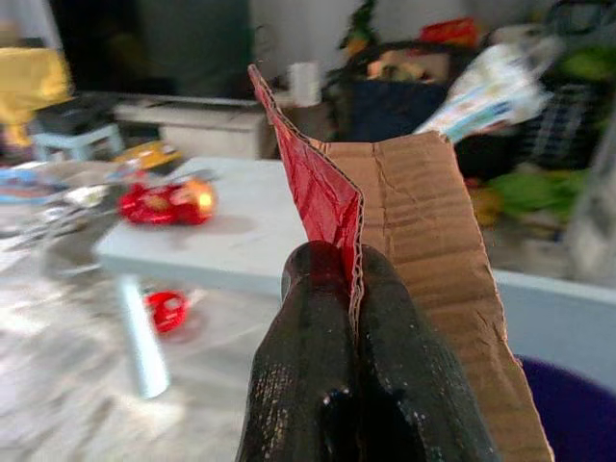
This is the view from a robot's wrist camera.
**What's the range from the camera to the point at x=147, y=218 (millimetres)? Digits only.**
825

**Is the point at x=184, y=445 at less than 2000 mm from the camera?**
yes

**What distance is the point at x=84, y=408 from the camera at (millimetres)? Digits only.**
976

